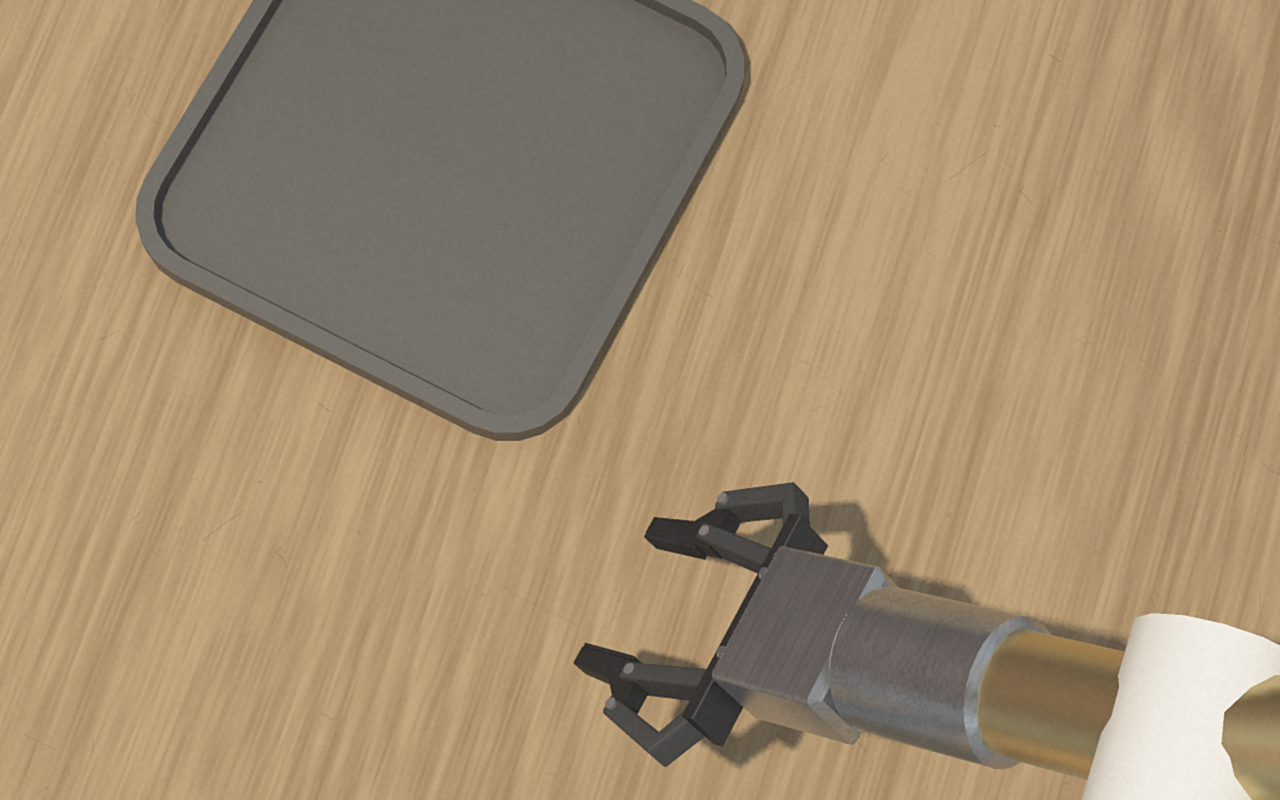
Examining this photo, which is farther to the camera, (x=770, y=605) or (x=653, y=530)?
(x=653, y=530)

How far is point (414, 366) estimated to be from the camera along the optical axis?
112.2 cm

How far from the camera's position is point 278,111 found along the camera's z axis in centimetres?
115.3

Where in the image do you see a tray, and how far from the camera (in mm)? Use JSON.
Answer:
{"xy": [443, 185], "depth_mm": 1145}

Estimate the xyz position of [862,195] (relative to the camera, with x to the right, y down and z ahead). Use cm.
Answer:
(9.9, -9.1, 115.1)

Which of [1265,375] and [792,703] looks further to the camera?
[1265,375]

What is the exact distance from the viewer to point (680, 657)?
3.585 feet

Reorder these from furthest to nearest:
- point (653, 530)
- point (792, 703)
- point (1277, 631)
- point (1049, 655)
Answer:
point (1277, 631), point (653, 530), point (792, 703), point (1049, 655)

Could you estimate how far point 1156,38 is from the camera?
1.174 metres

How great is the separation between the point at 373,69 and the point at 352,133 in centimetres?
3.2

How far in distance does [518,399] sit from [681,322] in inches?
3.12

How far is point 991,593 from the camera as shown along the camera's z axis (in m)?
1.103

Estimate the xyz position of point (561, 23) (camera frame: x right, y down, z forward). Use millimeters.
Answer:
(-35, -169, 1167)

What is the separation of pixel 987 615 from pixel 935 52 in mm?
371

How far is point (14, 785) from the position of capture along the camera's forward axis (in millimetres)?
1072

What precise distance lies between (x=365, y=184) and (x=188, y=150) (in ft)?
0.260

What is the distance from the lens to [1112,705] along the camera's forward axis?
0.827 m

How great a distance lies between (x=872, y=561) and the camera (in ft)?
3.627
